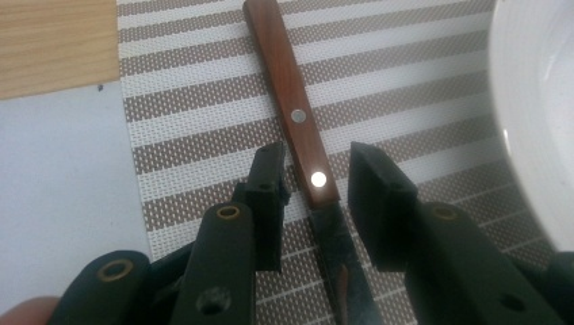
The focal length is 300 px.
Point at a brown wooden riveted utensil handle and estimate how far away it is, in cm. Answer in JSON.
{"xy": [264, 18], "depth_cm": 13.4}
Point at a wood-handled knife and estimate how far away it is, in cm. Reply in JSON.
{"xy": [349, 293], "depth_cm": 10.2}
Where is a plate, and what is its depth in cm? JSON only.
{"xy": [531, 46], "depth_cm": 12.2}
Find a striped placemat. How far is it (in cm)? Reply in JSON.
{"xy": [391, 53], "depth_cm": 14.9}
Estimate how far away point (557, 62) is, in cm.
13.8
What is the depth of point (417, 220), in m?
0.072
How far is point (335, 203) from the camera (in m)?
0.118
